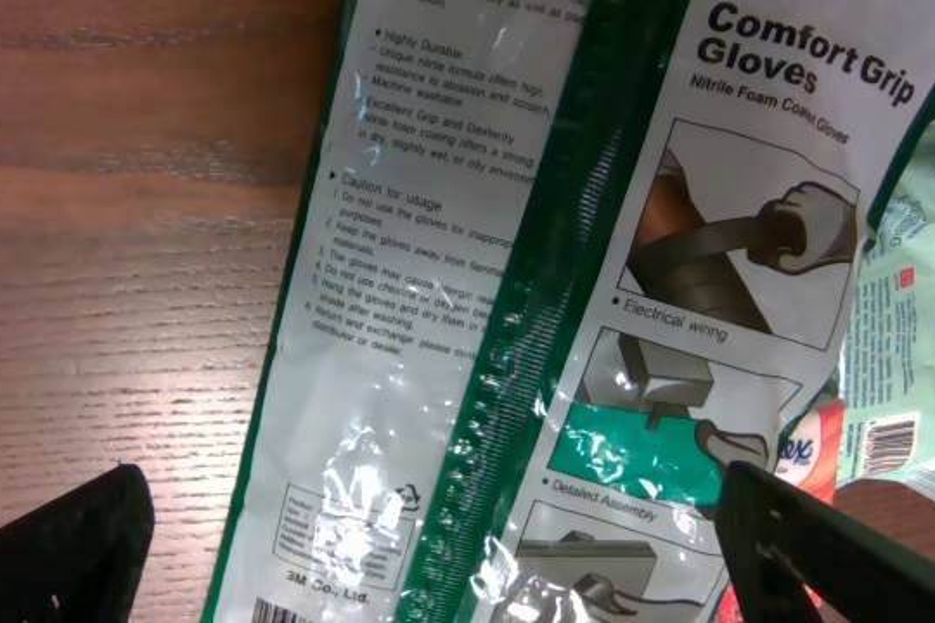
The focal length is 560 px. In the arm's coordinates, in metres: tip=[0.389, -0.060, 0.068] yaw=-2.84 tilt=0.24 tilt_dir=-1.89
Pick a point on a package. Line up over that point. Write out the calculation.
Package: pixel (494, 440)
Where the gripper would land: (401, 409)
Gap right in the image ≈ 0.022 m
Gap up in the image ≈ -0.007 m
Image right, in the arm's axes = (cos(yaw), sin(yaw)) = (cos(-2.84), sin(-2.84)) = (-0.955, -0.297)
Image up, in the arm's axes = (-sin(yaw), cos(yaw)) = (0.297, -0.955)
Move = gap right * image right + gap up * image up = 0.022 * (-0.955, -0.297) + (-0.007) * (0.297, -0.955) = (-0.023, 0.000) m
New position = tip + move = (0.389, -0.060) + (-0.023, 0.000) = (0.366, -0.060) m
Length of the move = sqrt((-0.023)^2 + 0.000^2) = 0.023 m
Lined up already (within 0.02 m)? 0.023 >= 0.02, so no
